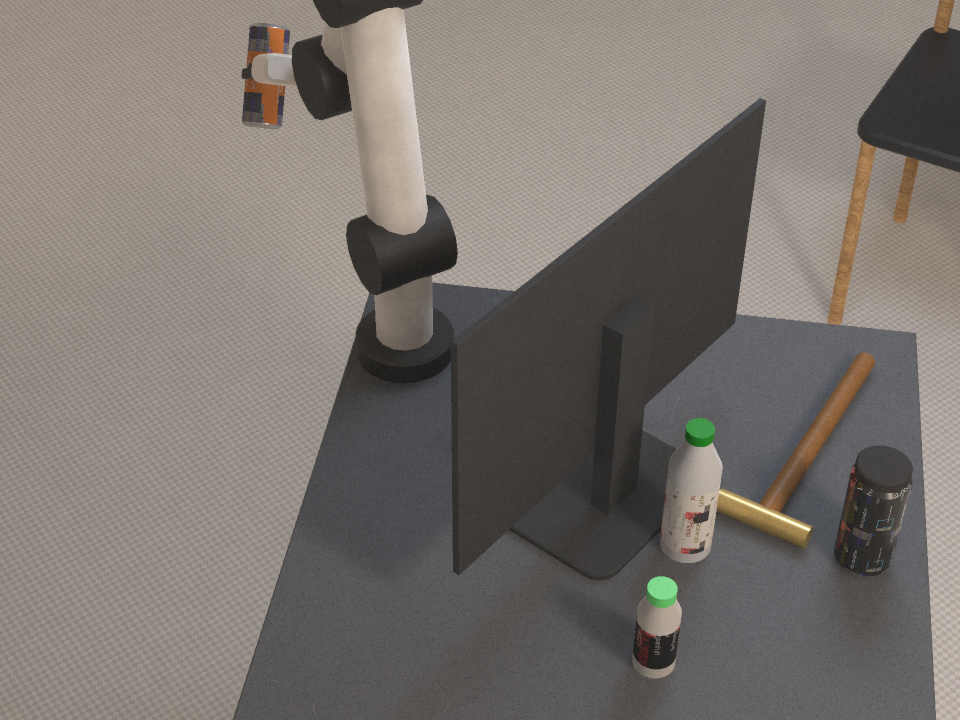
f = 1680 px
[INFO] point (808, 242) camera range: 3.50m
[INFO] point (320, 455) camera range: 1.97m
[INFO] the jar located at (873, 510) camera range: 1.76m
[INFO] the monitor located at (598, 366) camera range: 1.76m
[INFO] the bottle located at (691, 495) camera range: 1.78m
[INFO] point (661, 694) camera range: 1.72m
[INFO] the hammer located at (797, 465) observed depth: 1.93m
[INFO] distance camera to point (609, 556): 1.84m
